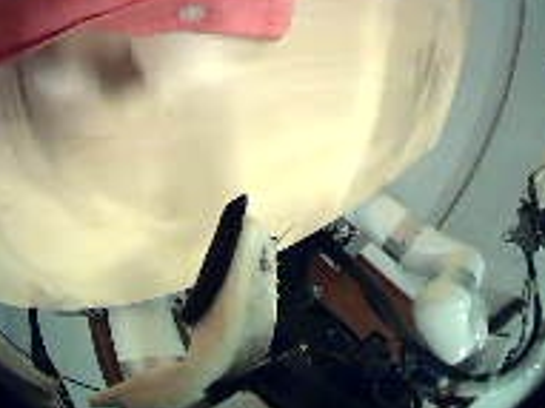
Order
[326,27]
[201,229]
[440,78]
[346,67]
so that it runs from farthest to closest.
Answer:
[440,78] > [201,229] > [346,67] > [326,27]

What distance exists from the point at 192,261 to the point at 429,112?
507 millimetres

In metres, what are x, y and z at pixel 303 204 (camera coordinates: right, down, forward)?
(0.039, 0.001, 0.287)

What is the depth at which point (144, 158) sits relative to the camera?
13.4cm

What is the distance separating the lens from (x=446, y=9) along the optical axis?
20.0 centimetres

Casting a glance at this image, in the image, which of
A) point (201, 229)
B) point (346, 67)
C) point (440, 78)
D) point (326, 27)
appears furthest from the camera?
point (440, 78)

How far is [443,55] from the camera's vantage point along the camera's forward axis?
11.01 inches

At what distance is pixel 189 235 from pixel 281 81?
0.547ft

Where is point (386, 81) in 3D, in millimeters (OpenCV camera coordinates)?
(147, -138, 219)

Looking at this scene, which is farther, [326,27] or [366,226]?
[366,226]

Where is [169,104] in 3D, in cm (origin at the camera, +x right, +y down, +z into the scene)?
(-6.5, -5.6, 11.6)

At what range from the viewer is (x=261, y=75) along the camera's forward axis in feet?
0.434

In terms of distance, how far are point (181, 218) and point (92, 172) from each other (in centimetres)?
8.5

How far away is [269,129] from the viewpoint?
172 millimetres

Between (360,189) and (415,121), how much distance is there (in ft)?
0.562

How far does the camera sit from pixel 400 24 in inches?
6.58

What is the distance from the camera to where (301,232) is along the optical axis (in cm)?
34.1

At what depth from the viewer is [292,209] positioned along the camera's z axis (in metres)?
0.281

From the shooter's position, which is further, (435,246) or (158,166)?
(435,246)

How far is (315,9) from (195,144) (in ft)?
0.450

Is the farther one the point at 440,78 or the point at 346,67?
the point at 440,78

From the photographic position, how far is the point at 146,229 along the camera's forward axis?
0.183 metres

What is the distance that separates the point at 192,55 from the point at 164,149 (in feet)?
0.221
